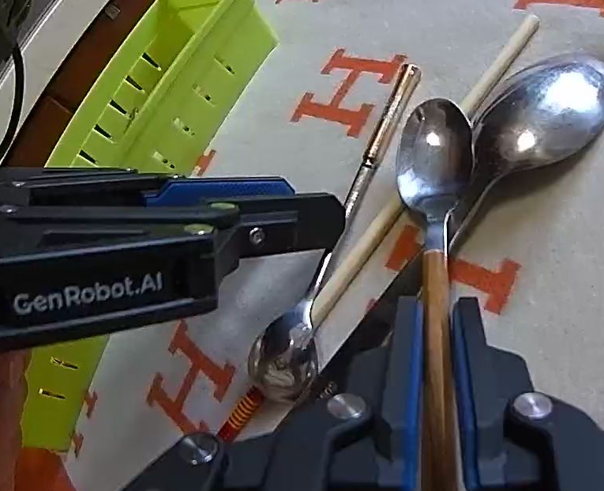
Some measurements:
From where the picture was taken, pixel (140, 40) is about 31.5 centimetres away.
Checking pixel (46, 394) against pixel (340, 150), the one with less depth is pixel (340, 150).
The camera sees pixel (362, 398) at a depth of 8.6 centimetres.
